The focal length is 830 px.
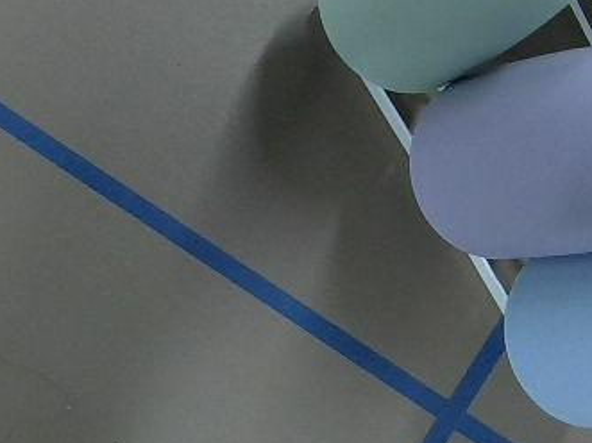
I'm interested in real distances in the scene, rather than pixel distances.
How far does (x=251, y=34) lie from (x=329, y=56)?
0.04 meters

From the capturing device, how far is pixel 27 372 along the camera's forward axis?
37.0cm

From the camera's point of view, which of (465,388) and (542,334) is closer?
(542,334)

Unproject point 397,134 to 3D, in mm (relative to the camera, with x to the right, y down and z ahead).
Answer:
(48, -41, 399)

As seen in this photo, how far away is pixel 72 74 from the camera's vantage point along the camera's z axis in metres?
0.38

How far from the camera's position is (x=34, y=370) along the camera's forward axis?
37.0cm

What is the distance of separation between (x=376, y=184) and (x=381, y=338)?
7.3 cm

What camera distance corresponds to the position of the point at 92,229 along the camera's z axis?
0.38 m

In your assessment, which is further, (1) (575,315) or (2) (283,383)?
(2) (283,383)

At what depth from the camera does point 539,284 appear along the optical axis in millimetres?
326

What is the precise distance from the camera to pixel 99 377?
1.227ft

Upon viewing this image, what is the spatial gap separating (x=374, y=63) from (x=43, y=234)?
16.9cm

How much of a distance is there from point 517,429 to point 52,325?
224mm

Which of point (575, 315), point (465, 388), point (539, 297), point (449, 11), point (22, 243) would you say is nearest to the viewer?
point (449, 11)

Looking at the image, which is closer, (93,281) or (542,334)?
(542,334)

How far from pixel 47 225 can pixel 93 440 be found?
101 millimetres

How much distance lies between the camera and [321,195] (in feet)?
1.29

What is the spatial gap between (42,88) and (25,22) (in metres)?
0.03

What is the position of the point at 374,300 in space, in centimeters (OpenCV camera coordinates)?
(3.7, 3.8, 39.5)

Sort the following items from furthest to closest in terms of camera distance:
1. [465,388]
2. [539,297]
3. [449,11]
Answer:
1. [465,388]
2. [539,297]
3. [449,11]

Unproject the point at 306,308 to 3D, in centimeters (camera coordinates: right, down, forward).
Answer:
(0.5, 4.1, 39.0)

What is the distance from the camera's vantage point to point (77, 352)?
373mm

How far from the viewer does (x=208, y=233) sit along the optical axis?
0.39 metres
